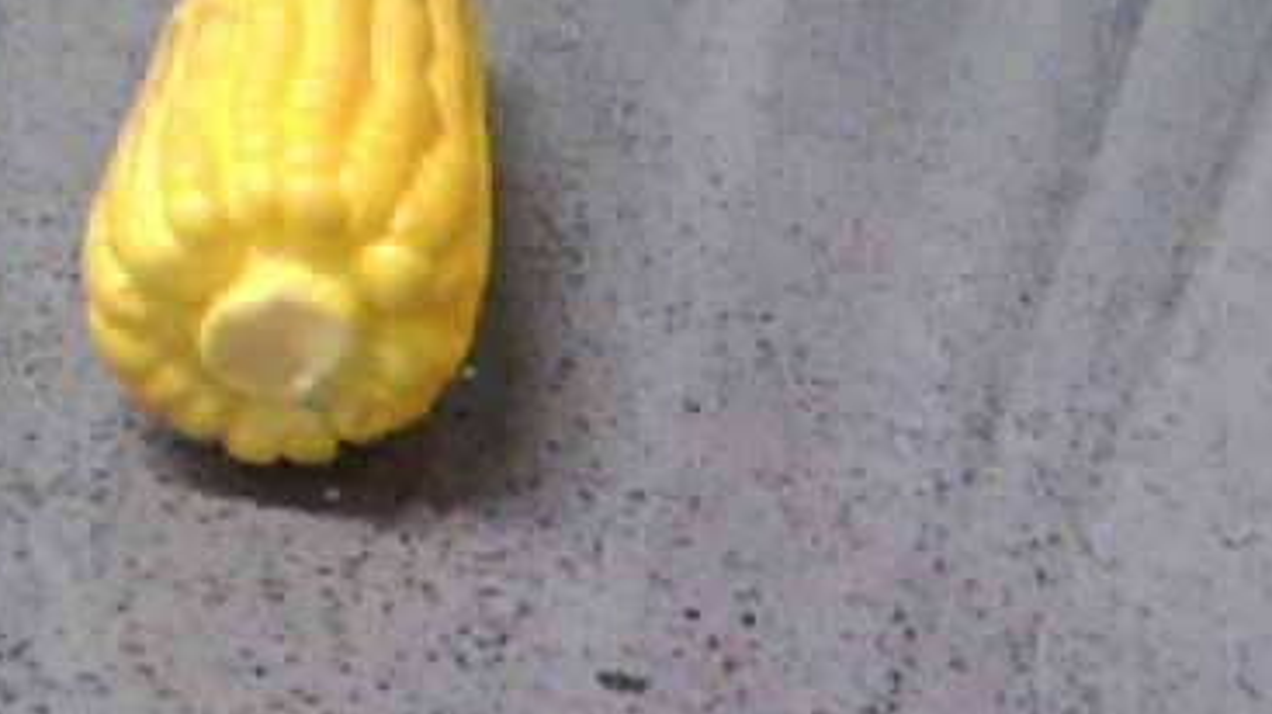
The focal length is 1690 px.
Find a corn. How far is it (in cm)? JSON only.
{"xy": [292, 220], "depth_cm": 20.0}
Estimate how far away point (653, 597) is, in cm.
22.0
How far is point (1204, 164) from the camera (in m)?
0.394
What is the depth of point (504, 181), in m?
0.312
